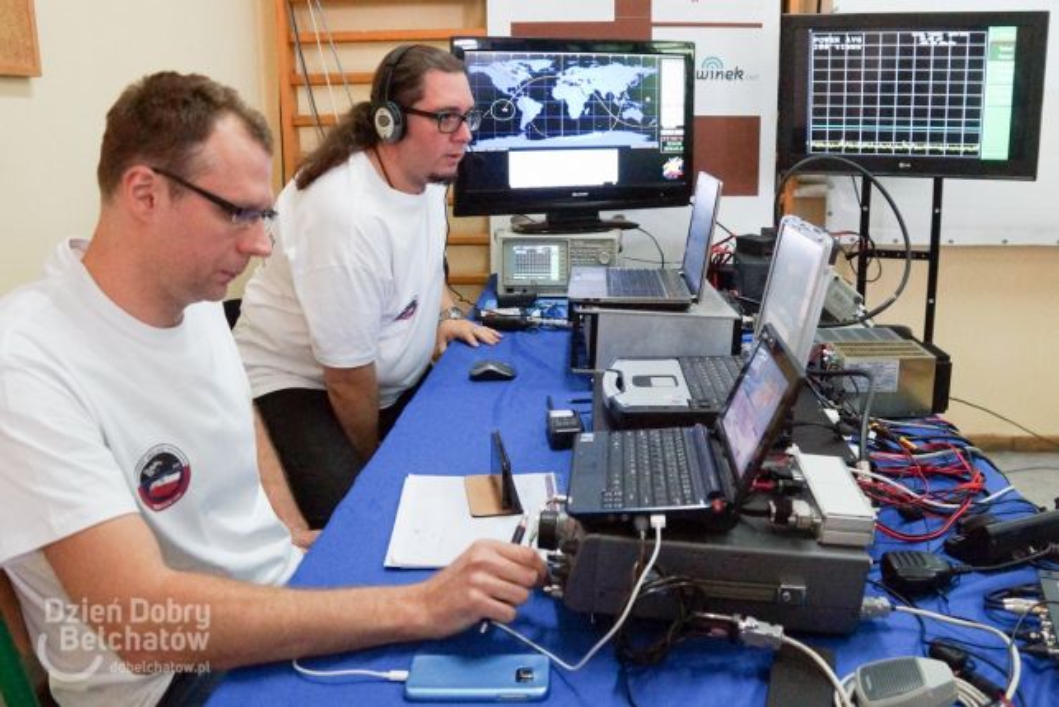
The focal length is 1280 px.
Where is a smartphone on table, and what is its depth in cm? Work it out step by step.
Position in the image: (478, 678)
Edge pixels: (405, 683), (549, 676)
Size in pixels = √((549 - 405)² + (683 - 676)²) = 144 px
Physical size ≈ 14.7 cm
Depth = focal length · physical size / size in pixels = 1280 · 14.7 / 144 = 130.7 cm
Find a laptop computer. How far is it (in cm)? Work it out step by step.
Position in the image: (720, 373)
Edge pixels: (613, 426), (832, 244)
Size in pixels = √((832 - 613)² + (426 - 244)²) = 285 px
Physical size ≈ 39.1 cm
Depth = focal length · physical size / size in pixels = 1280 · 39.1 / 285 = 175.6 cm
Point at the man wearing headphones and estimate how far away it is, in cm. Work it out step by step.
Position in the image: (358, 276)
Edge pixels: (305, 516), (424, 48)
Size in pixels = √((424 - 305)² + (516 - 48)²) = 483 px
Physical size ≈ 83.8 cm
Depth = focal length · physical size / size in pixels = 1280 · 83.8 / 483 = 222.1 cm
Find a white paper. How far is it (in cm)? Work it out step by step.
Position in the image: (452, 519)
Edge pixels: (391, 538), (554, 490)
Size in pixels = √((554 - 391)² + (538 - 490)²) = 170 px
Physical size ≈ 21.0 cm
Depth = focal length · physical size / size in pixels = 1280 · 21.0 / 170 = 158.1 cm
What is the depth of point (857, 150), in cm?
265.2
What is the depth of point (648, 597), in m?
1.355
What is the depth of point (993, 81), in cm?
250.9
